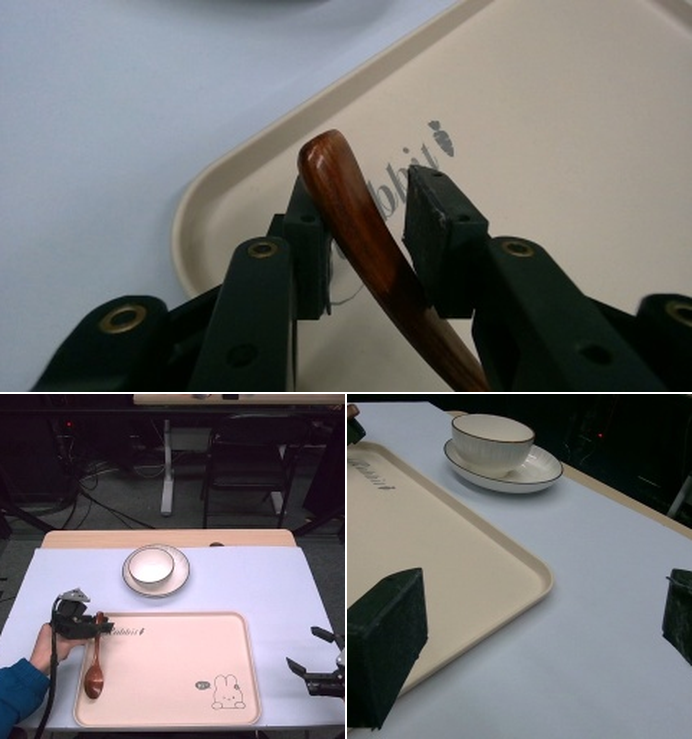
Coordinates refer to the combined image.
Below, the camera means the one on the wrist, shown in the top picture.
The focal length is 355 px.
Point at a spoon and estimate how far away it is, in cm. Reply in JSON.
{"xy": [368, 237], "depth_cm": 8.3}
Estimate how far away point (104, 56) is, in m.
0.140
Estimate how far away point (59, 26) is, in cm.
14.1
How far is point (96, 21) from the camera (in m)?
0.145
